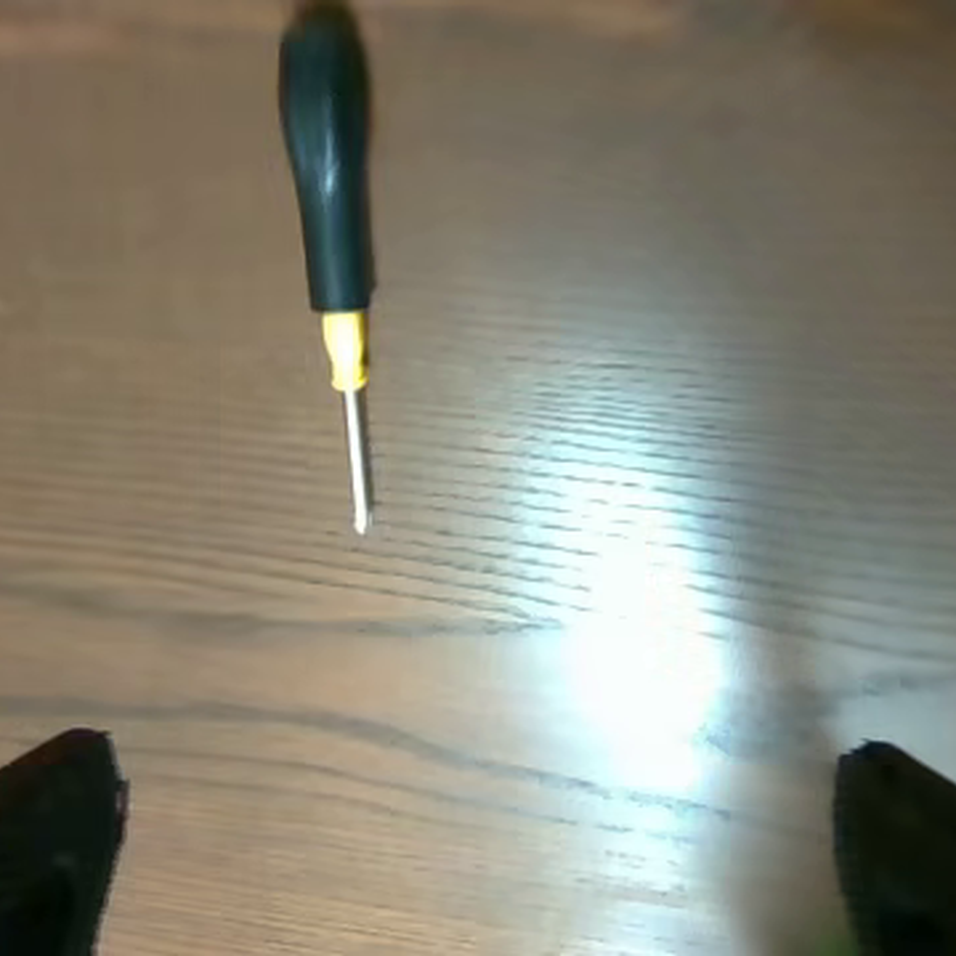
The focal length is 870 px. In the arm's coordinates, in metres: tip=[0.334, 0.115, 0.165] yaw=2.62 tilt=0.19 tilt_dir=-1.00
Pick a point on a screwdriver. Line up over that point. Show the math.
Screwdriver: pixel (325, 70)
Where the gripper would land: (580, 379)
Offset right in the picture ≈ -0.069 m
Offset up in the picture ≈ 0.084 m
Picture right, in the arm's axes = (cos(yaw), sin(yaw)) = (cos(2.62), sin(2.62)) = (-0.867, 0.498)
Picture up, in the arm's axes = (-sin(yaw), cos(yaw)) = (-0.498, -0.867)
Move = offset right · picture right + offset up · picture up = -0.069 · (-0.867, 0.498) + 0.084 · (-0.498, -0.867) = (0.018, -0.107) m
Goal = tip + move = (0.334, 0.115) + (0.018, -0.107) = (0.352, 0.008) m
Length of the move = √(0.018² + (-0.107)²) = 0.109 m
Already lined up (within 0.02 m)? 0.109 ≥ 0.02, so no
